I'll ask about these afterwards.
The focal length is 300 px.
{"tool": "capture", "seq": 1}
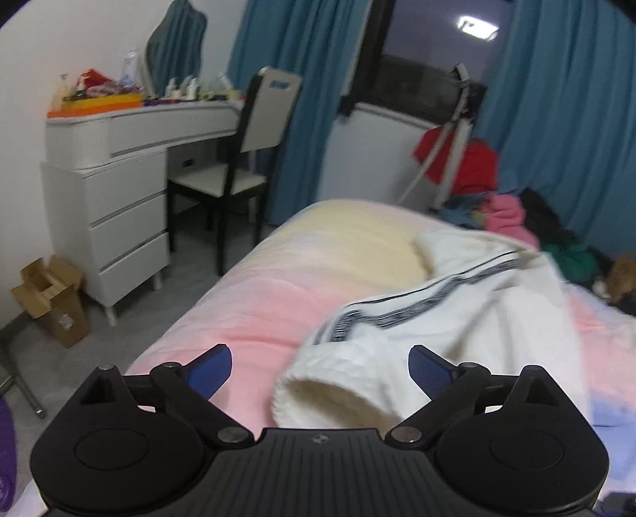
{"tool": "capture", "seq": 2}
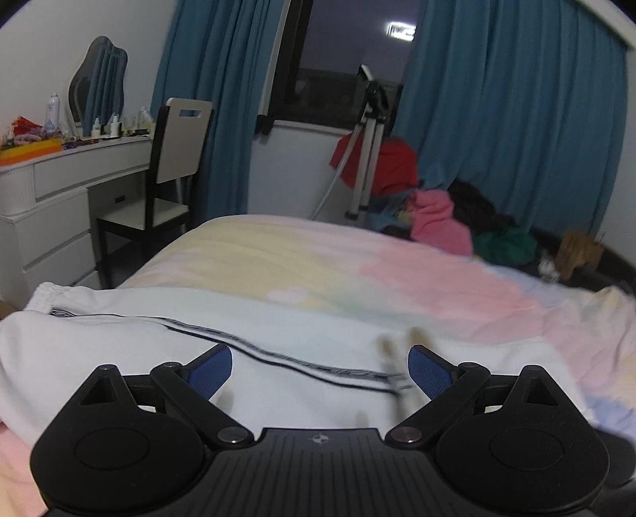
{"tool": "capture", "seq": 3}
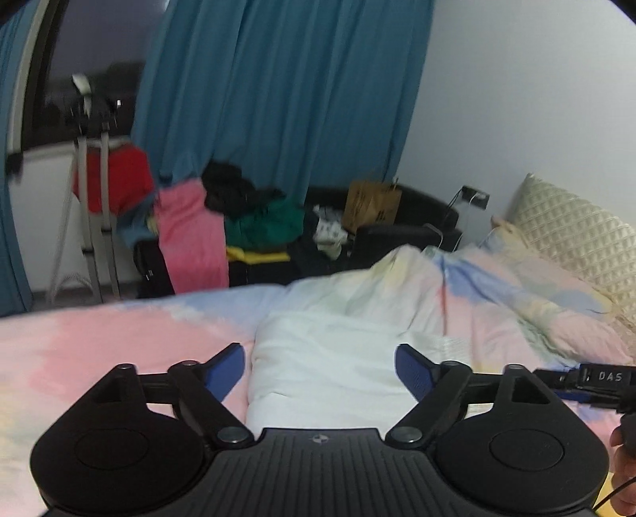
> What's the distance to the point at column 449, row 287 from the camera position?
77.7cm.
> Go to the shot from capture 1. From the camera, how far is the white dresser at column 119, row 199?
83.7cm.
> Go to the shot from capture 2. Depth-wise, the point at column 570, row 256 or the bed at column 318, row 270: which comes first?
The bed at column 318, row 270.
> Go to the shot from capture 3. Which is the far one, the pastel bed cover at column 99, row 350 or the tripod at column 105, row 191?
The tripod.
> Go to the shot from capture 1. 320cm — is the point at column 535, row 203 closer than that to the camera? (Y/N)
Y.
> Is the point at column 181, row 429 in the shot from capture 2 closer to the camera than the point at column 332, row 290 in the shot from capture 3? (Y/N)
Y.
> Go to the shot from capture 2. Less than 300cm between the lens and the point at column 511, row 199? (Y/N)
Y.
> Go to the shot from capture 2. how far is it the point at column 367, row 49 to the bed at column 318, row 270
171.5cm.
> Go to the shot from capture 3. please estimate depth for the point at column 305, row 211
132.8cm.
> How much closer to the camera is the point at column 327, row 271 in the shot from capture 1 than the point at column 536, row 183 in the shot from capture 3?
67.1cm.
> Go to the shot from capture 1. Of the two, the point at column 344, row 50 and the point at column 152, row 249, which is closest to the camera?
The point at column 152, row 249.
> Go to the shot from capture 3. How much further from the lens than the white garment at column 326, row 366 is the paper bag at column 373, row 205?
111.5cm.
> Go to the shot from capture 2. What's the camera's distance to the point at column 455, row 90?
129.6cm.
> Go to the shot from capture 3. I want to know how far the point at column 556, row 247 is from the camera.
100.7cm.
